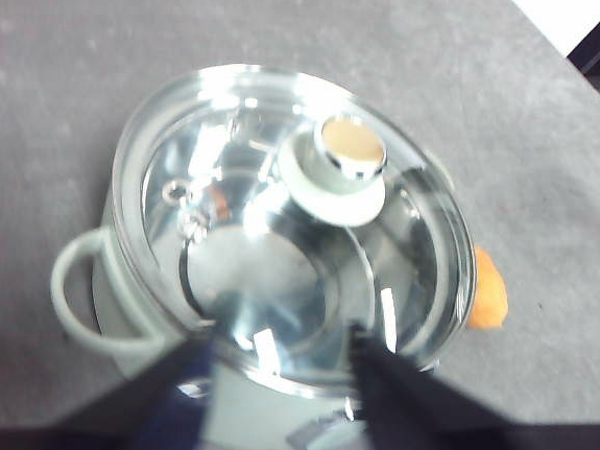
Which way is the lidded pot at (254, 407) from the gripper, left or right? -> left
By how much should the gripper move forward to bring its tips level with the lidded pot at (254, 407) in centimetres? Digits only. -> 9.6
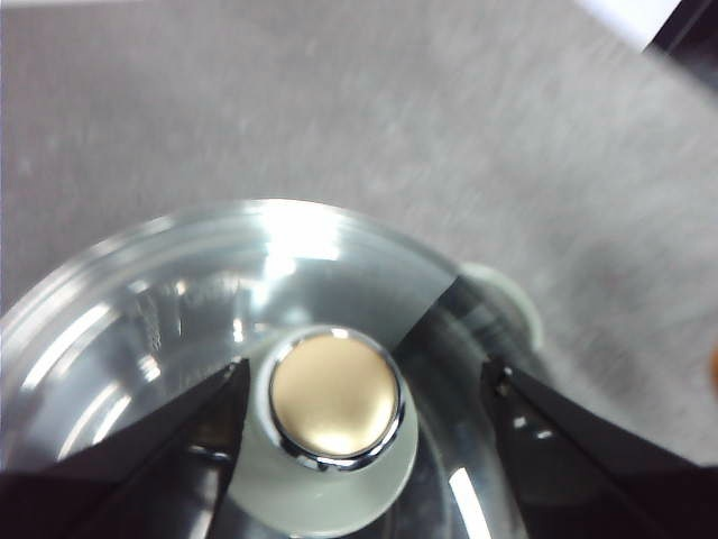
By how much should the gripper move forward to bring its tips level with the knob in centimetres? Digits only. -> 1.8
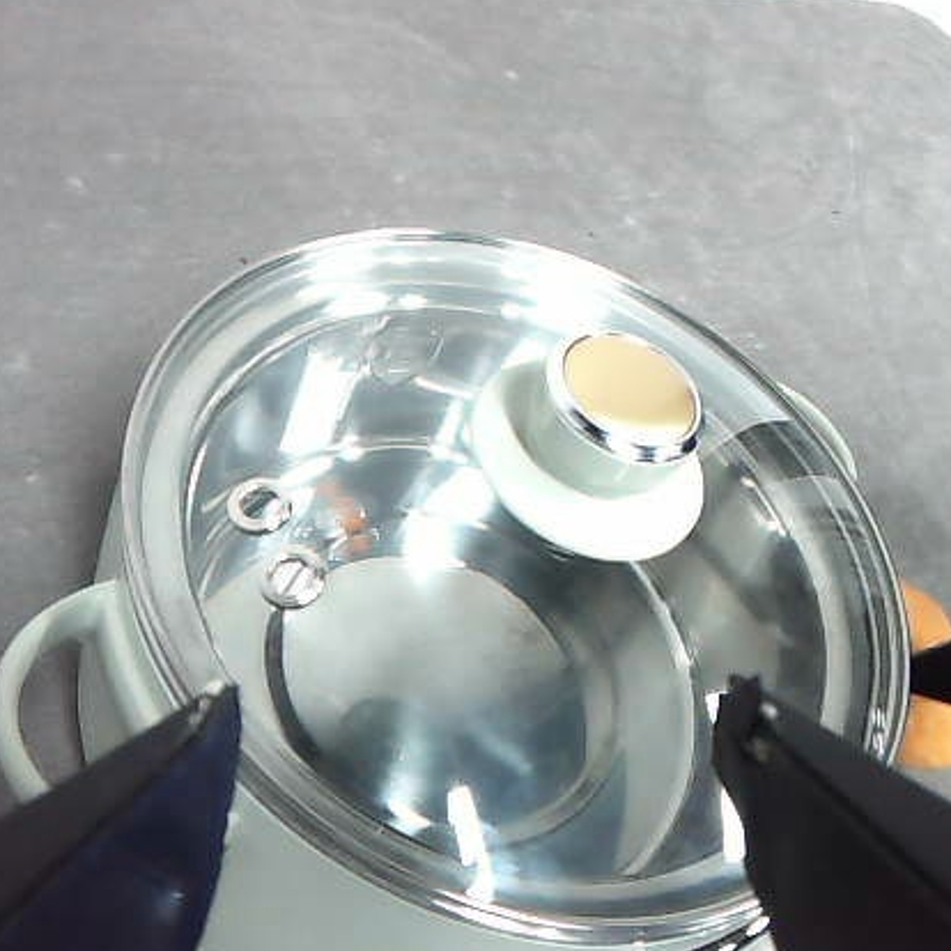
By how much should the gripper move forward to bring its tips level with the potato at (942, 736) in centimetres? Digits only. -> 27.5
